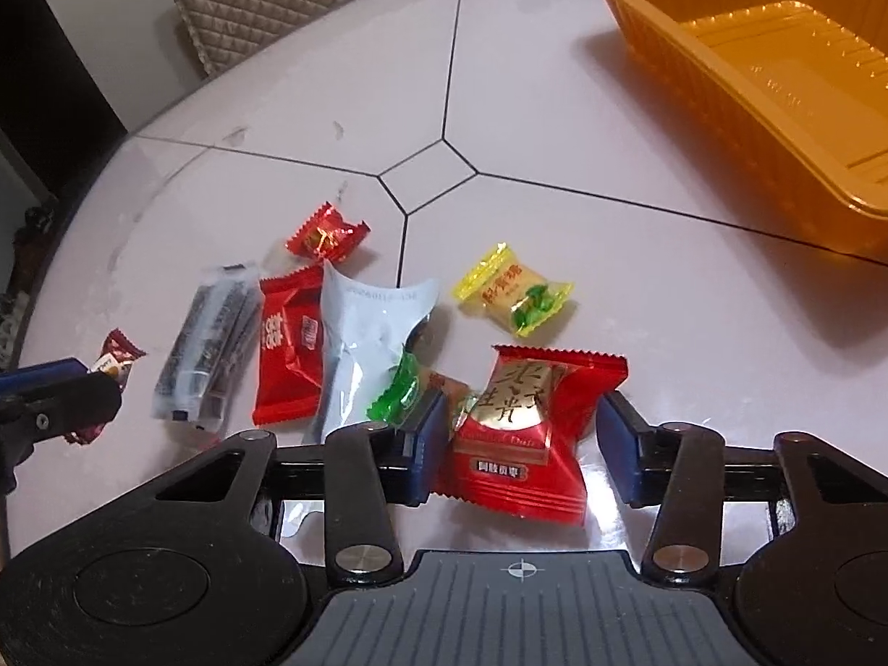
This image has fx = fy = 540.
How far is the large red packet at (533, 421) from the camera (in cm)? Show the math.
True span ≈ 4.9 cm
Endpoints: (507, 512), (555, 349)
Span in the image = √((555 − 507)² + (512 − 349)²) = 170 px
Distance from the camera = focal length × true span / span in the image = 540 × 4.9 / 170 = 15.6 cm
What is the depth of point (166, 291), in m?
0.29
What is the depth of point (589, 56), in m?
0.35
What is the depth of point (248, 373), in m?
0.23
